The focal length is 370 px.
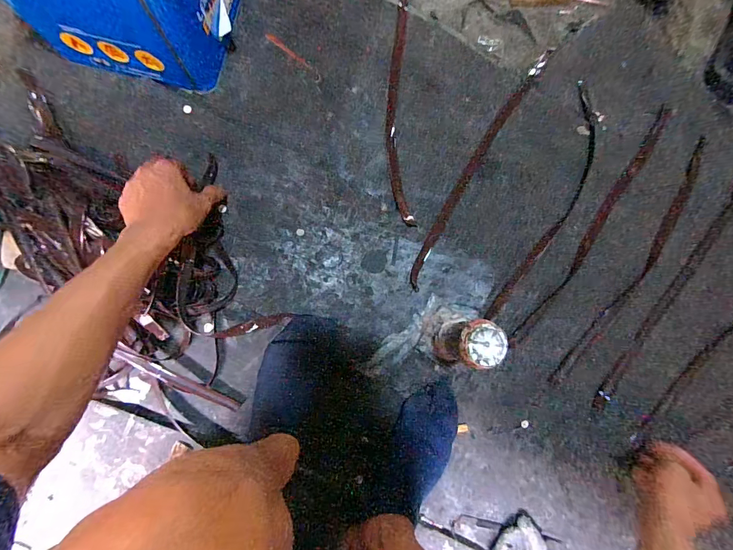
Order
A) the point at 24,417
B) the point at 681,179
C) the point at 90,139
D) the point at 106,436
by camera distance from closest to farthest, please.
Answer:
the point at 24,417
the point at 106,436
the point at 90,139
the point at 681,179

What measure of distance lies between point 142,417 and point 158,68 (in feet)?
1.571

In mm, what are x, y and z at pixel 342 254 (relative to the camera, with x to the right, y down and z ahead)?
(-37, -31, 558)

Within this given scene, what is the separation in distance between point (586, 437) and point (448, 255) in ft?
1.127

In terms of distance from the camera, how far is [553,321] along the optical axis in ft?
1.888

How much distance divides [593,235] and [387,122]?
37.2 centimetres

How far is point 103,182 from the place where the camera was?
499 mm

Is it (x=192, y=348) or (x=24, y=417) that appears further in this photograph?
(x=192, y=348)

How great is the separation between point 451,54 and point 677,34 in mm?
416

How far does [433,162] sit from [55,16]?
53.3cm

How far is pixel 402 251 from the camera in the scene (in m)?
0.567

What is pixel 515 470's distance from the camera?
0.553m

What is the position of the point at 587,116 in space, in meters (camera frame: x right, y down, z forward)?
(0.364, -0.262, 0.603)

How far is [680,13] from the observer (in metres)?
0.660

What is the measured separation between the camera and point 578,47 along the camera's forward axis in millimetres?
640

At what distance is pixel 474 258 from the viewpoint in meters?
0.574

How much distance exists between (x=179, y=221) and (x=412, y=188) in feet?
1.114

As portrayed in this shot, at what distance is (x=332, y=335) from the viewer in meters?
0.554

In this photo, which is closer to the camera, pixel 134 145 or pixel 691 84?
pixel 134 145

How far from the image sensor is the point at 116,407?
488mm

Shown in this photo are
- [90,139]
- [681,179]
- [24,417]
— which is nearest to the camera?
[24,417]

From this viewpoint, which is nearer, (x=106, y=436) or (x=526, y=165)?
(x=106, y=436)

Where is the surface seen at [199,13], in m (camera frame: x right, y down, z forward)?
(-0.217, -0.338, 0.474)
